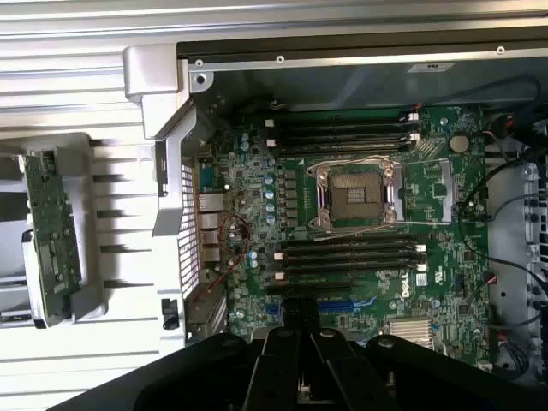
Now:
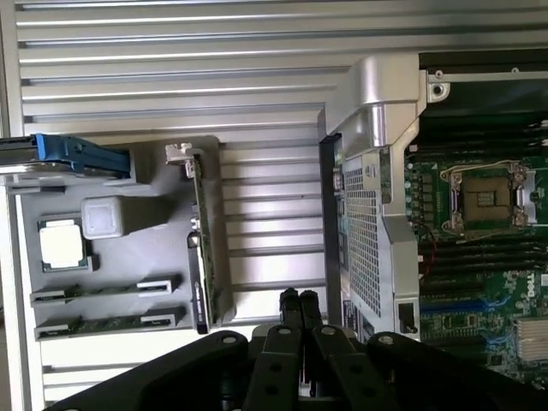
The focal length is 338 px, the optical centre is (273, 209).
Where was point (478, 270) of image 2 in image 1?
[347, 269]
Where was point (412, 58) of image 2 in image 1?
[168, 48]
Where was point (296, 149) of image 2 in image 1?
hidden
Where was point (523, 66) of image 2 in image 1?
[290, 54]
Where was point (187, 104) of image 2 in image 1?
[57, 102]
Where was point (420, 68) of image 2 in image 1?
[179, 57]
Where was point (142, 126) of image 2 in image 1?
[14, 123]
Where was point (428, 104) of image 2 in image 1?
[191, 94]
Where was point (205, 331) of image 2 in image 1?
[45, 326]
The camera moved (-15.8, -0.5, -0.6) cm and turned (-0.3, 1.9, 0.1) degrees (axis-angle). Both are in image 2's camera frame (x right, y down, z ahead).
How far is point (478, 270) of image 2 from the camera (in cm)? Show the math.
Same point in image 1: (347, 269)
Lens distortion: small
Without the rotation = (347, 269) rotated by (0.3, -1.9, -0.1) degrees = (335, 267)
Parallax in x = 335 - 478 = -143 px
Pixels from centre = 335 - 273 = 62 px
Depth = (focal length · move right - pixels from centre · move ahead) / parallax = (338 · (-15.8) - 62 · (-0.6)) / (-143) = (-5340.4 - (-37.2)) / (-143) = -5303.2 / (-143) = 37.1 cm
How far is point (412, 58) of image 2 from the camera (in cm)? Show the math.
Same point in image 1: (168, 48)
Lens distortion: small
Without the rotation = (168, 48) rotated by (0.3, -1.9, -0.1) degrees = (155, 44)
Parallax in x = 155 - 412 = -257 px
Pixels from centre = 155 - 273 = -118 px
Depth = (focal length · move right - pixels from centre · move ahead) / parallax = (338 · (-15.8) - (-118) · (-0.6)) / (-257) = (-5340.4 - 70.8) / (-257) = -5411.2 / (-257) = 21.1 cm
